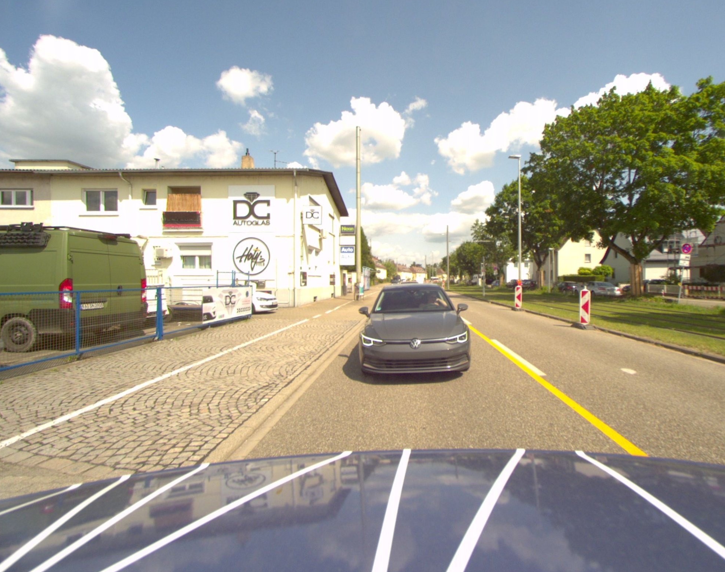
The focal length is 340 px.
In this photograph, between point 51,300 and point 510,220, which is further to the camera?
point 510,220

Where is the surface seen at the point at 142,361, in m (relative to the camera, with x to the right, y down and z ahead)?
(-4.25, 1.49, 7.33)

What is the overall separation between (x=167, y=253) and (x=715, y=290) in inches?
1435

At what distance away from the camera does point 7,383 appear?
6139mm

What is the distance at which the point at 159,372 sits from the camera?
6464 millimetres

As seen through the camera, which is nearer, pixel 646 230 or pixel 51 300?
pixel 51 300

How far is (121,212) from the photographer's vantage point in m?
19.8

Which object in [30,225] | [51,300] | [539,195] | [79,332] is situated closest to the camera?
[79,332]

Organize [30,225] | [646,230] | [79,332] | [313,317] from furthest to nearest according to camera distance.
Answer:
1. [30,225]
2. [646,230]
3. [313,317]
4. [79,332]

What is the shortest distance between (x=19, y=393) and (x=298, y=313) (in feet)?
36.3

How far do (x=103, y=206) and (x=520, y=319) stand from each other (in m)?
22.1

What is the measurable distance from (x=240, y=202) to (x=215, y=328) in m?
9.35

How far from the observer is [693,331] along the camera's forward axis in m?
9.17

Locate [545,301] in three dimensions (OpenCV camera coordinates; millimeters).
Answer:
(13246, 1128, 22551)

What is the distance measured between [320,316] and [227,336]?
5.75 meters

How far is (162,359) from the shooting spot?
7475mm

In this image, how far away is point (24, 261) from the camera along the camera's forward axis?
25.0 ft

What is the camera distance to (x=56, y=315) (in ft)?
24.6

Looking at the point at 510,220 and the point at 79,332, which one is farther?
the point at 510,220

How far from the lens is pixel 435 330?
508 cm

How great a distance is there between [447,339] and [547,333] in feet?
20.6

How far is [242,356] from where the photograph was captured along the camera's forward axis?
25.2ft

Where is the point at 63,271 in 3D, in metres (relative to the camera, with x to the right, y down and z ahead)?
(-5.82, -0.30, 7.55)
